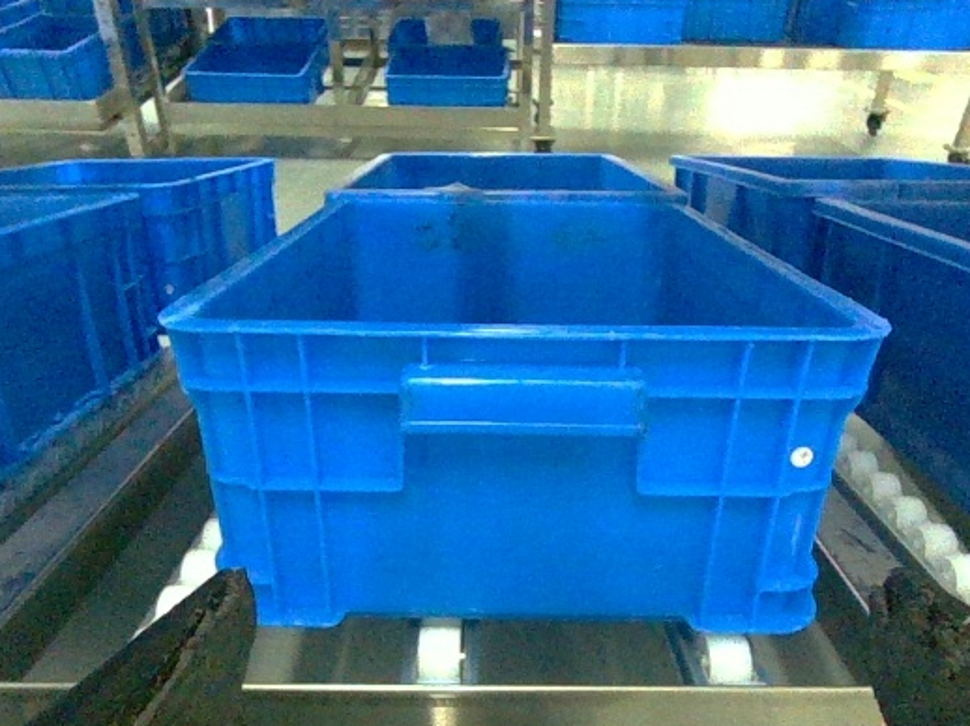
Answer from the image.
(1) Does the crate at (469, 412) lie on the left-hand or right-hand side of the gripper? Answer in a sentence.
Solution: With the gripper as reference, the crate at (469, 412) sits to the left.
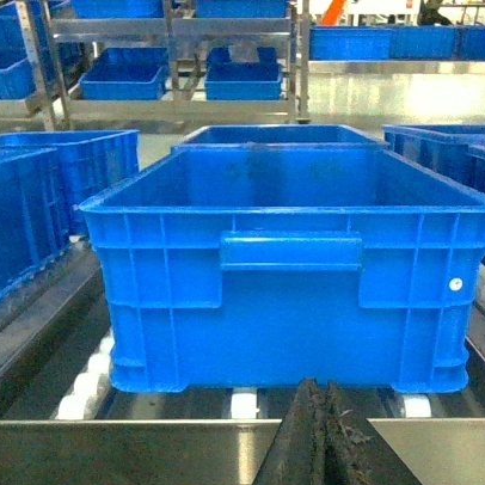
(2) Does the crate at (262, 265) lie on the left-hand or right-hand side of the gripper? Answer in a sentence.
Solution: With the gripper as reference, the crate at (262, 265) sits to the left.
